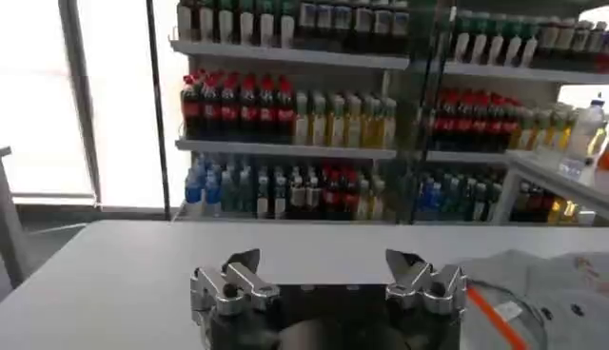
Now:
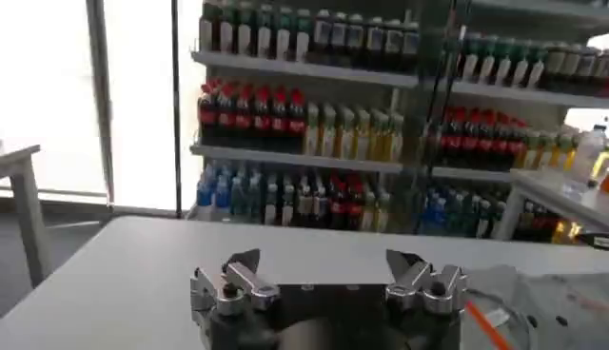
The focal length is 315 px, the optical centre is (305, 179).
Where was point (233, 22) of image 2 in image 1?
[213, 7]
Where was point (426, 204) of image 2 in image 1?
[421, 189]
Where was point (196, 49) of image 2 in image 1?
[175, 38]
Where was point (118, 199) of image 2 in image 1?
[106, 199]
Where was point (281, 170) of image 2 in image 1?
[271, 162]
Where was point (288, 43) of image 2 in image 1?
[273, 28]
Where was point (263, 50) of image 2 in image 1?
[246, 37]
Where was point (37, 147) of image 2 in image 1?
[7, 150]
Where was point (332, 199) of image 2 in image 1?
[325, 189]
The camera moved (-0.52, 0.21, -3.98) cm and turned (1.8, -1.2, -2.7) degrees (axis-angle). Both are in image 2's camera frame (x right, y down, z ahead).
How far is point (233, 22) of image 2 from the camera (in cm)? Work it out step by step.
In image 1: (213, 7)
Lens distortion: small
With the camera's turn undone = (213, 7) rotated by (-1.8, 1.2, 2.7) degrees = (229, 17)
Disparity in y = 17 - 22 = -5 px, too small to triangulate
Estimated depth ≈ 117.7 cm
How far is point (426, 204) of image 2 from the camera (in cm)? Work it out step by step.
In image 1: (421, 189)
Lens distortion: small
With the camera's turn undone = (421, 189) rotated by (-1.8, 1.2, 2.7) degrees = (428, 205)
Disparity in x = 428 - 426 = 2 px, too small to triangulate
Estimated depth ≈ 143.7 cm
